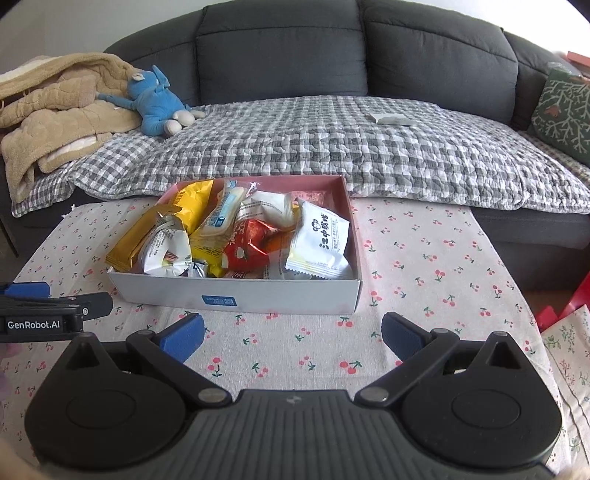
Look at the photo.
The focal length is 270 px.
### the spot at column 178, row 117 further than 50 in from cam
nope

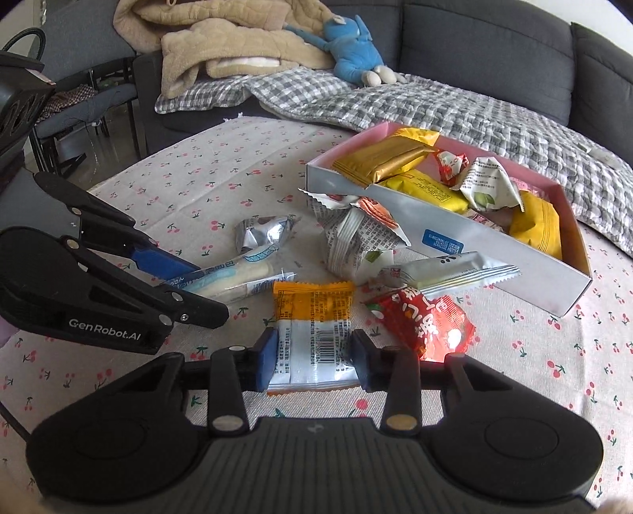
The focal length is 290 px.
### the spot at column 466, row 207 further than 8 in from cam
yep

